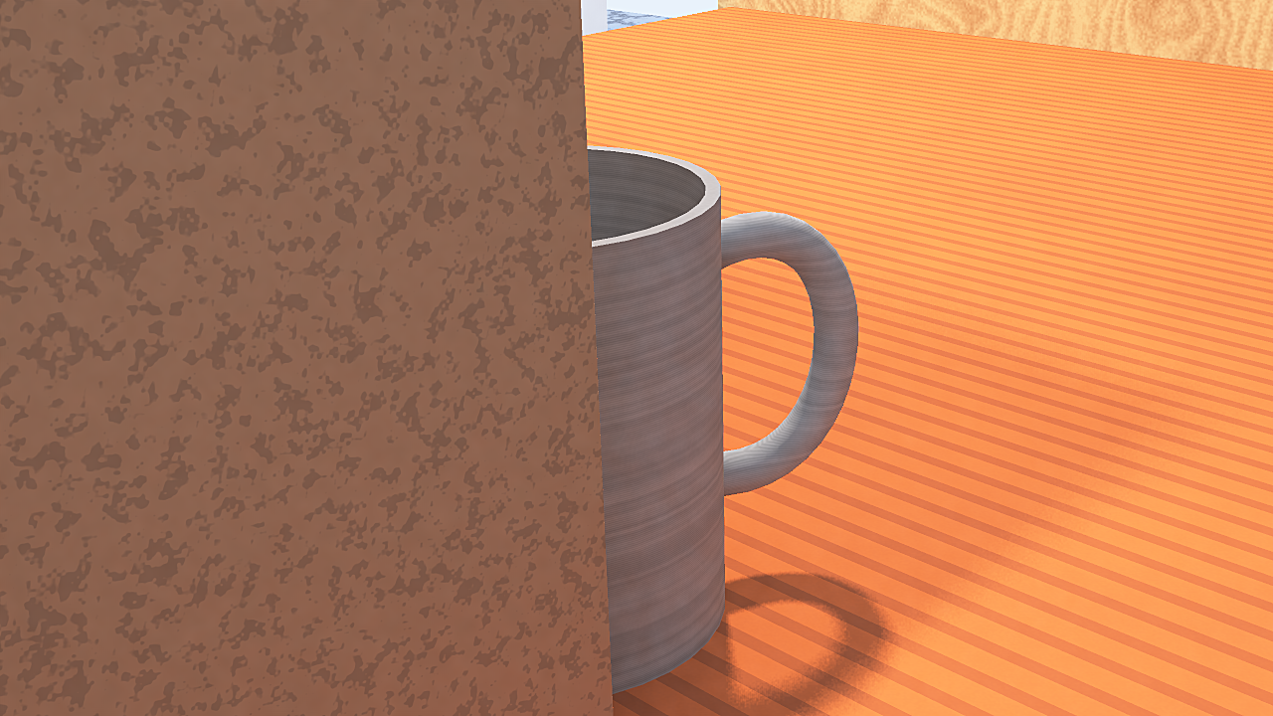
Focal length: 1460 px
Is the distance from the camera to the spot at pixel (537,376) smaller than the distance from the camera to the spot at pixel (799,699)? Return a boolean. true
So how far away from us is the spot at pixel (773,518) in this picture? roughly 35.6cm
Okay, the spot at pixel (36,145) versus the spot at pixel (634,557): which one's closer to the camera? the spot at pixel (36,145)
